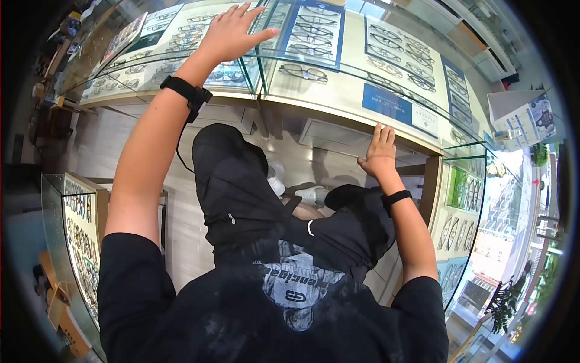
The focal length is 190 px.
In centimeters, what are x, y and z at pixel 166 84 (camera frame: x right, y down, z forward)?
(-17.4, -14.6, 19.3)

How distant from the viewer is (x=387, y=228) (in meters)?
0.52

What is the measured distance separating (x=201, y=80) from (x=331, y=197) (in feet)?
2.32

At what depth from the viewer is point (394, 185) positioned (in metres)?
0.40

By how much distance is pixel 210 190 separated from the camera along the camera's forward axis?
474mm

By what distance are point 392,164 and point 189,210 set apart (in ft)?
4.11

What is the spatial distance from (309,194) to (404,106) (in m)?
0.59

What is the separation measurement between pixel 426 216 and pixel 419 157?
0.30 meters

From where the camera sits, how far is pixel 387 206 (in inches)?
16.41

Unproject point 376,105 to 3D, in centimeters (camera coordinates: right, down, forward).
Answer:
(26.7, -24.4, 48.0)

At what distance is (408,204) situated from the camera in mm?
364

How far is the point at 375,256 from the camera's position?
489 mm

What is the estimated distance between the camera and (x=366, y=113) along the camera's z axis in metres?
0.48

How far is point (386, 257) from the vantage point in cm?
74.4

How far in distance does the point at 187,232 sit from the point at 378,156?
1284 mm

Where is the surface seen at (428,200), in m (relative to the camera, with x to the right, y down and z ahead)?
(0.505, 0.052, 0.531)

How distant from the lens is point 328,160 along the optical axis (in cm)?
113.7

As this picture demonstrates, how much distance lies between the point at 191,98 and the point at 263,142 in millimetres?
964
